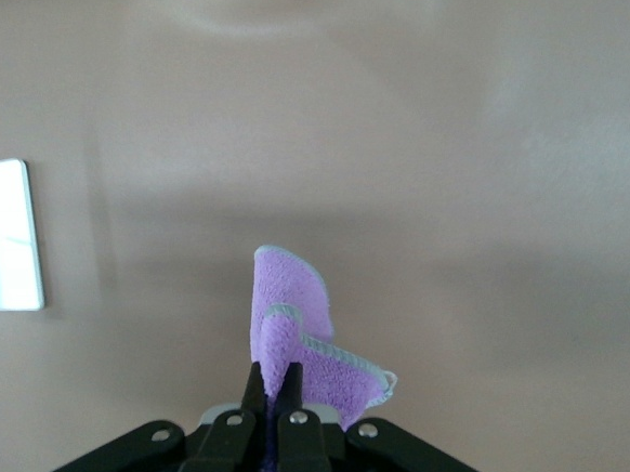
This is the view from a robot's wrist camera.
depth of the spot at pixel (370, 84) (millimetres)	466
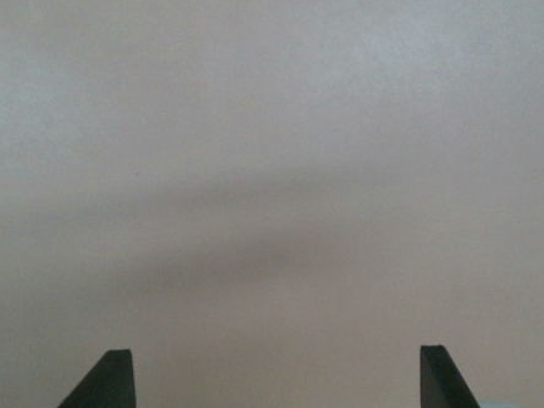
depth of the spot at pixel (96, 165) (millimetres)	679
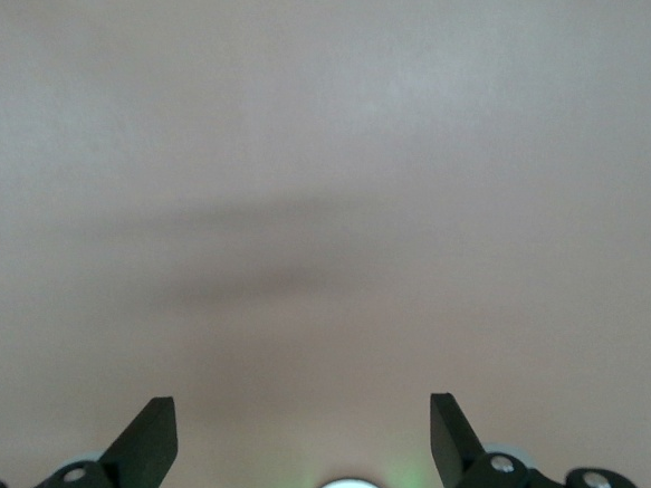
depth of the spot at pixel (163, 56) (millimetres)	577
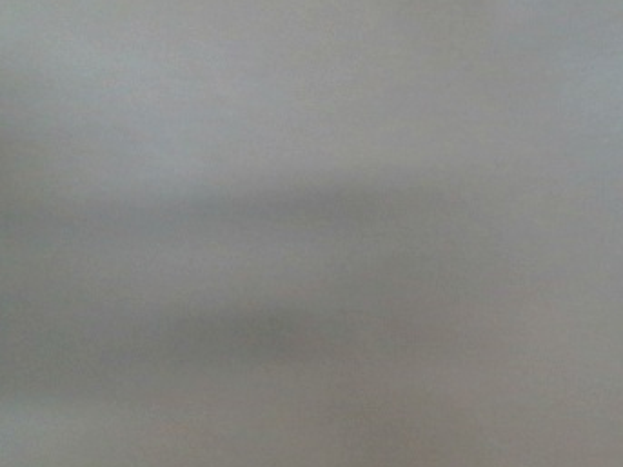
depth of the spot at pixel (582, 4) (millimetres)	437
